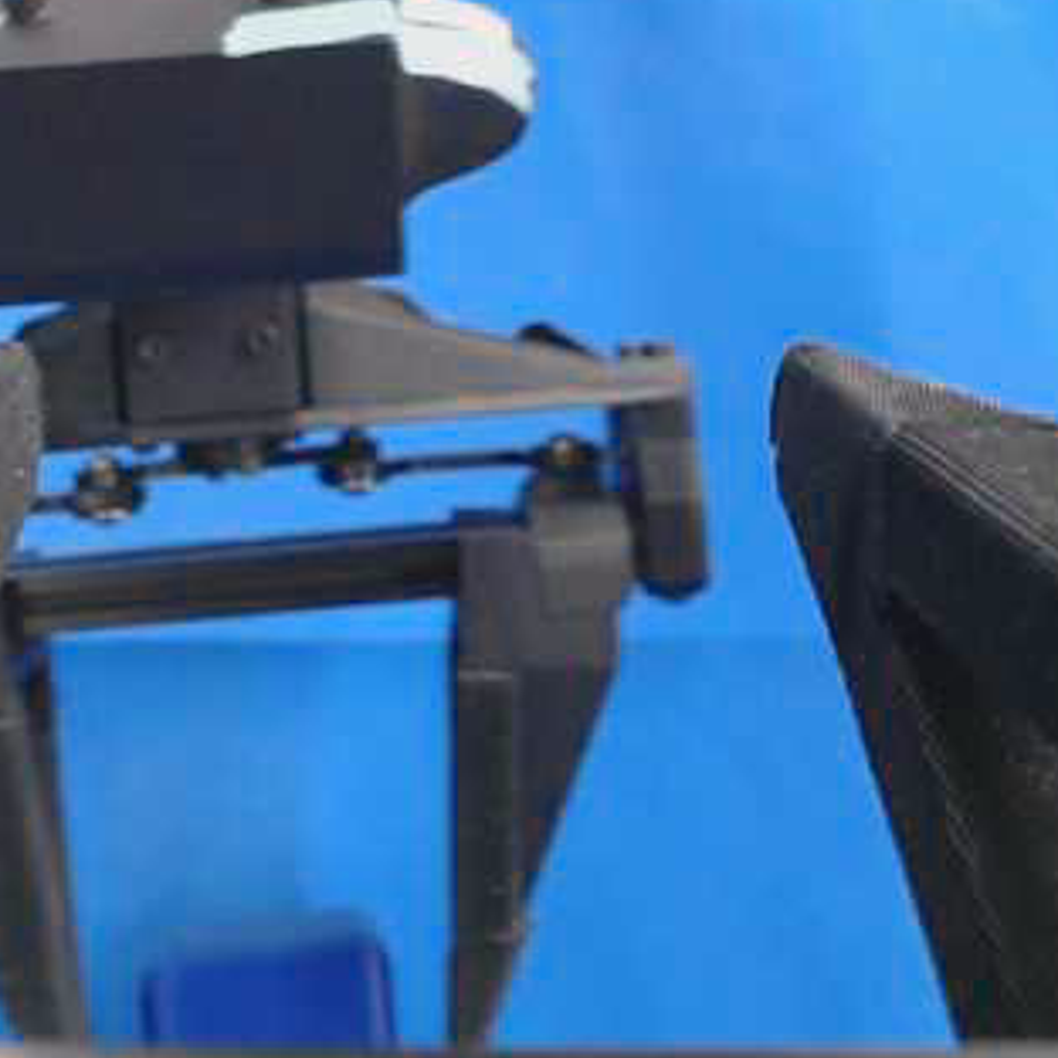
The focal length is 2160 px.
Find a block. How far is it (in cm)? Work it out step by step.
Pixel: (269, 1002)
Edge pixels: (140, 983), (391, 983)
Apparent size = 391 - 140 = 251 px
Real size ≈ 4.1 cm
Distance = focal length × real size / apparent size = 2160 × 4.1 / 251 = 35.3 cm
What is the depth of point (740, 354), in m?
0.50
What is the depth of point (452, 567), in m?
0.30
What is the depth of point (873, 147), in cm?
54.7
